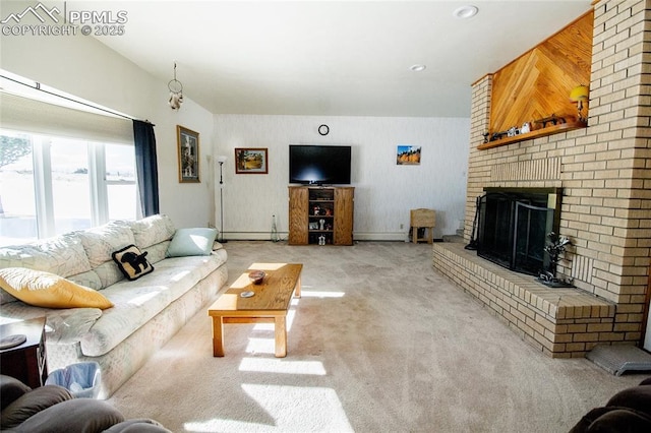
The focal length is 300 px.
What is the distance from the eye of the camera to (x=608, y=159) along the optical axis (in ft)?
6.96

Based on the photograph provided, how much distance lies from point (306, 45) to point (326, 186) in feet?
10.0

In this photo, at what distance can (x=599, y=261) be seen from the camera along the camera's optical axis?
2.19 meters

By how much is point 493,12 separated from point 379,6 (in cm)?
91

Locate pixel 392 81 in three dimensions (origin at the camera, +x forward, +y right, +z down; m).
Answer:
(3.96, 0.88, -1.79)

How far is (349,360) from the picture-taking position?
200 centimetres

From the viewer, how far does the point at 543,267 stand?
2.62m

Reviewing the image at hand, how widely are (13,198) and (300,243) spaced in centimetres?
394

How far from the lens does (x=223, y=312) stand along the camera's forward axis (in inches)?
77.6

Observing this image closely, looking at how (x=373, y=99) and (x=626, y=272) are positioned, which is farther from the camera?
(x=373, y=99)

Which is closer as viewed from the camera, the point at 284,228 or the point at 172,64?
the point at 172,64

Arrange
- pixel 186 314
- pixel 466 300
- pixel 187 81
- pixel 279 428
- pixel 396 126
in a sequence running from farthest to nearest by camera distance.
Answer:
pixel 396 126, pixel 187 81, pixel 466 300, pixel 186 314, pixel 279 428

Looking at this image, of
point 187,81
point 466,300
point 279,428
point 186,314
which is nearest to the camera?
point 279,428

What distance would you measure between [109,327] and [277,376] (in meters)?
0.99

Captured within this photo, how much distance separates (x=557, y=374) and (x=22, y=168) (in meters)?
4.42

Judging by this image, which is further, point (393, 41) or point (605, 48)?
point (393, 41)

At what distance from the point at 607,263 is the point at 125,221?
4.14m

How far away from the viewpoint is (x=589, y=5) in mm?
2268

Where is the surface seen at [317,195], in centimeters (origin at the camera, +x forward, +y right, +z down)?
(591, -15, -41)

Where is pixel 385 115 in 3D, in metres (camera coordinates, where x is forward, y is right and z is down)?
(5.89, 1.17, -2.00)

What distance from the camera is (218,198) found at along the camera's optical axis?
20.2ft

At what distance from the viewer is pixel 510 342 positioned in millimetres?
2275

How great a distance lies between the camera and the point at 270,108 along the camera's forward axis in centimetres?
543
